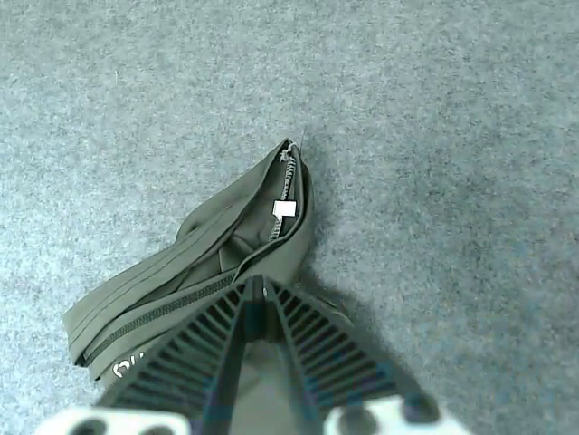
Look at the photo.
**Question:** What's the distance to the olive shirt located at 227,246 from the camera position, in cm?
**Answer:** About 30.8 cm.

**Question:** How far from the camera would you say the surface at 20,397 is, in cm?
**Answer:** About 33.4 cm.

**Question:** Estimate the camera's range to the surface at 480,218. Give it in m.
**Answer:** About 0.311 m.

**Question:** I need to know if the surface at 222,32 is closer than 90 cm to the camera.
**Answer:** Yes.

